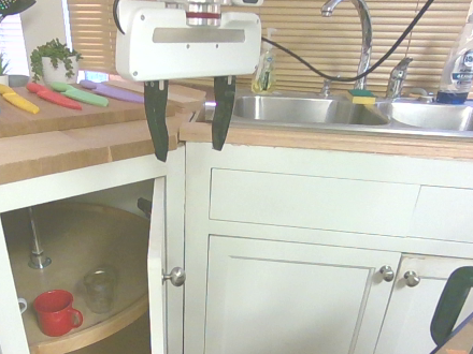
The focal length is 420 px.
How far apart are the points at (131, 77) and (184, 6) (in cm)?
9.8
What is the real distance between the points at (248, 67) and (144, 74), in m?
0.159
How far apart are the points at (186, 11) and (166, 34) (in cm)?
3.5
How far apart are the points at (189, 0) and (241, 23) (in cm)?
9.3
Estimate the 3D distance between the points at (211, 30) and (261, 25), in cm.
7.6
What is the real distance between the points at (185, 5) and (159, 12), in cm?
3.6
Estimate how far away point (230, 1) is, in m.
0.468
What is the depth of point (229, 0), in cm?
46.5
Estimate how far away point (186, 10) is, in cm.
46.3
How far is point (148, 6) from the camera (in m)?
0.435
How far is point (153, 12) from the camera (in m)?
0.439
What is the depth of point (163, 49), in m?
0.463
